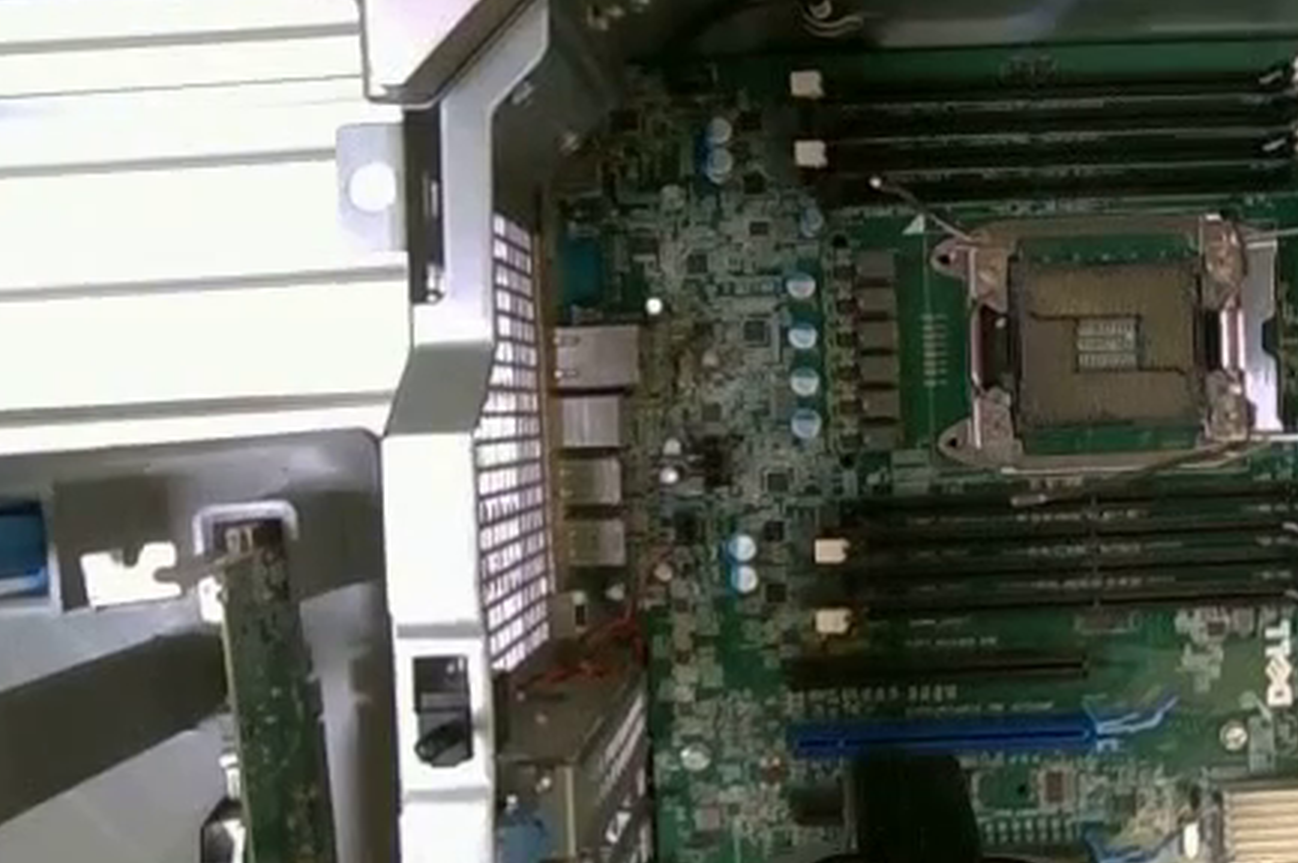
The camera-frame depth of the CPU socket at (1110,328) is 0.36 m.
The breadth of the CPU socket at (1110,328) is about 0.09 m.
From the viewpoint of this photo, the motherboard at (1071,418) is 0.36 m away.
